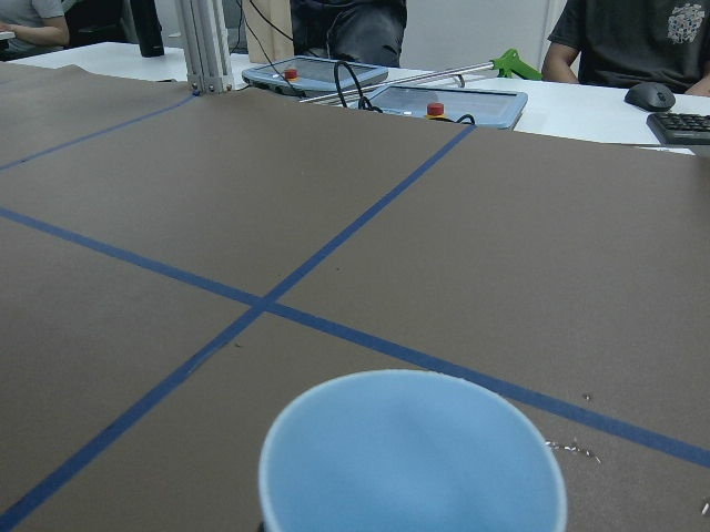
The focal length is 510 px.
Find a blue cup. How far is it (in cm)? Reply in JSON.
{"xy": [391, 449], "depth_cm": 15.7}
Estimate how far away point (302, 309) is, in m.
0.321
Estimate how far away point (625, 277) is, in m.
0.341
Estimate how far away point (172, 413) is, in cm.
25.2
